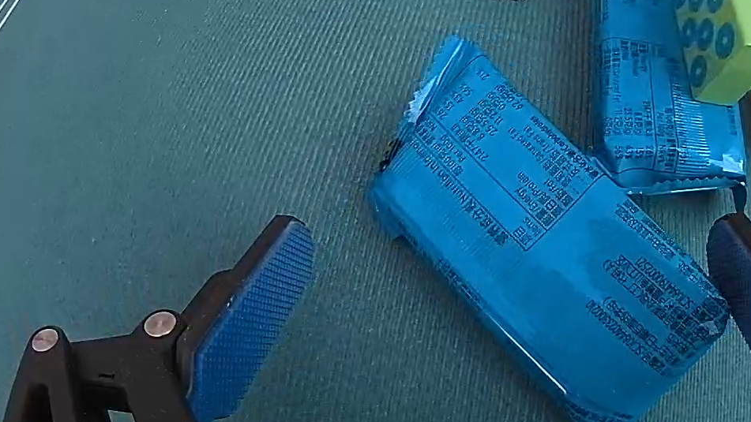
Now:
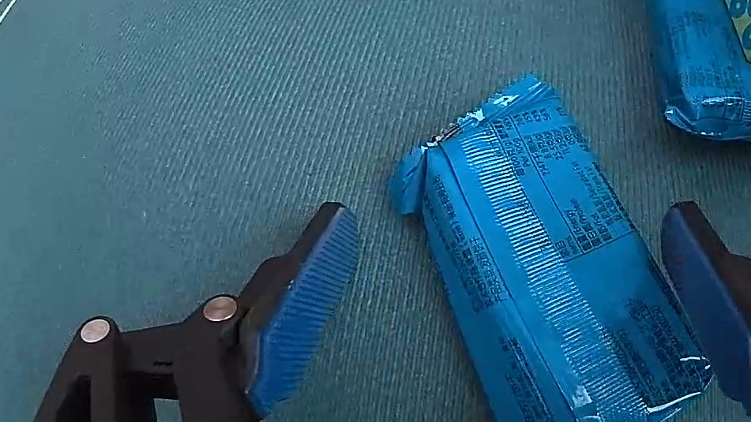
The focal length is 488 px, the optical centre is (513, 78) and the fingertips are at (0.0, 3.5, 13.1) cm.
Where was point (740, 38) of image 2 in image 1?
[688, 71]
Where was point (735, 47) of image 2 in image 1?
[681, 83]
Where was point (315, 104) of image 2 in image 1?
[267, 121]
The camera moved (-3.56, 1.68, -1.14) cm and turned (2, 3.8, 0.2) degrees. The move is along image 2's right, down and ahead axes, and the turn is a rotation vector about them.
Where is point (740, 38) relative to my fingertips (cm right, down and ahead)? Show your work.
Match in image 1: (688, 71)
Lens distortion: too large to triangulate
Estimated depth ≈ 15.9 cm
Right of the camera ≈ 8.0 cm
Down from the camera ≈ -1.4 cm
Offset = (right, down, depth) - fingertips = (8.0, -1.4, 15.9) - (0.0, 3.5, 13.1) = (8.0, -4.9, 2.8) cm
Between the fingers? no
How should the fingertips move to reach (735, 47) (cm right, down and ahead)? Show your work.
Match in image 1: (681, 83)
Lens distortion: too large to triangulate
Estimated depth ≈ 15.7 cm
Right of the camera ≈ 7.7 cm
Down from the camera ≈ -1.1 cm
Offset = (right, down, depth) - fingertips = (7.7, -1.1, 15.7) - (0.0, 3.5, 13.1) = (7.7, -4.6, 2.6) cm
Between the fingers? no
